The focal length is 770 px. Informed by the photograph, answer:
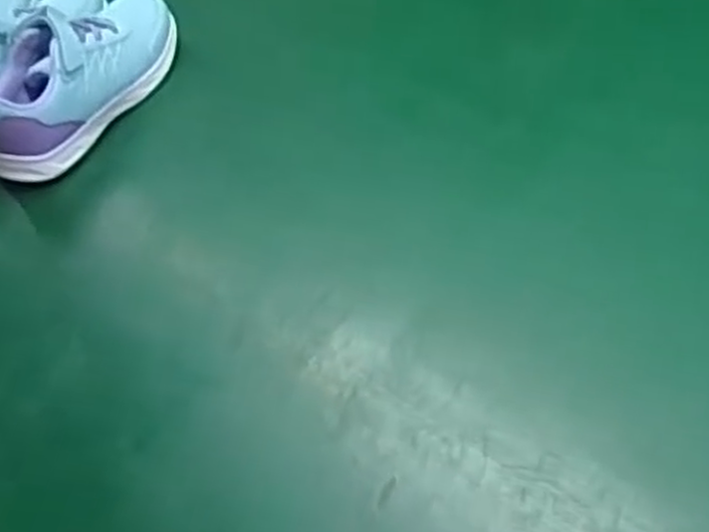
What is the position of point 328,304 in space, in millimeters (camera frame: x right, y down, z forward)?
(-18, 27, 531)

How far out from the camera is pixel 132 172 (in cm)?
65.4

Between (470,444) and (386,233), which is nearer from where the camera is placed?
(470,444)

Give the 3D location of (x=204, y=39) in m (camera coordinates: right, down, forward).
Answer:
(-0.145, -0.219, 0.745)

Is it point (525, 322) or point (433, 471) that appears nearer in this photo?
point (433, 471)

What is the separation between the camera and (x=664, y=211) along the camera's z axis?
0.546 metres

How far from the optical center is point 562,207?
1.815 ft

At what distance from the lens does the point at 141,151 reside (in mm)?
664

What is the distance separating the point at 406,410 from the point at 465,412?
3.6cm

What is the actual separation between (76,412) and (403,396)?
0.710ft

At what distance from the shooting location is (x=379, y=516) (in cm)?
42.7

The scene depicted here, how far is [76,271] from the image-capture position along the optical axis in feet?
1.996

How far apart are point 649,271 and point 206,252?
0.315 meters

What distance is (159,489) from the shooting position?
1.503 ft

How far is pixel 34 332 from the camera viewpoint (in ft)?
1.903

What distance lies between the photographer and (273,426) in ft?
1.549

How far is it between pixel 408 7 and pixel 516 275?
0.357 meters

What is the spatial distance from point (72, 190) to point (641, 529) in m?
0.512

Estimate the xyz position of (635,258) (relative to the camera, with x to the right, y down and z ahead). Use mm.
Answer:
(193, -5, 524)

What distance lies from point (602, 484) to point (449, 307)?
151 millimetres

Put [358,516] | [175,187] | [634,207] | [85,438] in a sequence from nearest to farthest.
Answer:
1. [358,516]
2. [85,438]
3. [634,207]
4. [175,187]

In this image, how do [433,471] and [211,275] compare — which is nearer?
[433,471]

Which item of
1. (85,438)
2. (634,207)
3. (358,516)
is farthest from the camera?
(634,207)
